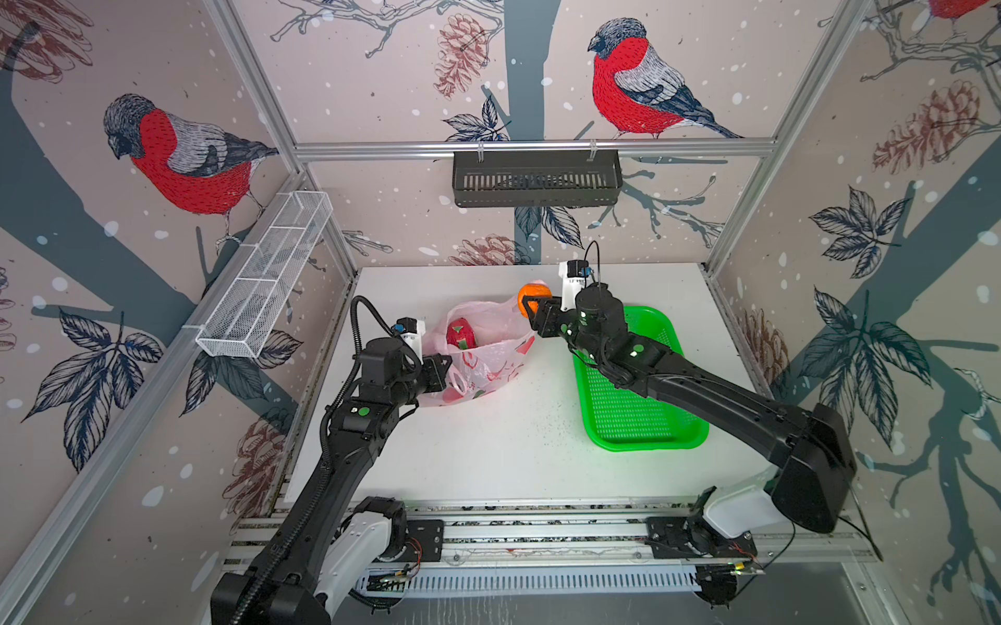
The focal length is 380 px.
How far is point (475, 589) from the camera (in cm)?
69.9
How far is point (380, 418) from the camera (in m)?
0.56
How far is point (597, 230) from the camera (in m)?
1.20
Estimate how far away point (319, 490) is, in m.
0.46
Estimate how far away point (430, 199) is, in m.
1.11
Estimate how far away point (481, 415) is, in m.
0.92
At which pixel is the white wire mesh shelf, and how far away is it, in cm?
(245, 315), 72.9 cm
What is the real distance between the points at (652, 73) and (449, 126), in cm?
49.2
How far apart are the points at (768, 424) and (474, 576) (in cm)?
58.8
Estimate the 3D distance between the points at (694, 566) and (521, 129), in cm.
102.4
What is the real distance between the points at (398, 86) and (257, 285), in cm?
55.0
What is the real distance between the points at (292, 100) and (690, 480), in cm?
124.8
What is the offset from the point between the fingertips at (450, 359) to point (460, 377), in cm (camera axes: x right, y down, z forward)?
2.0, 4.1, 0.6
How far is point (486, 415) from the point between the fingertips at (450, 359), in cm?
20.7
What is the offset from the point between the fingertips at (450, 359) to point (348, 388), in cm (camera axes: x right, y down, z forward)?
-12.8, 1.5, -20.5
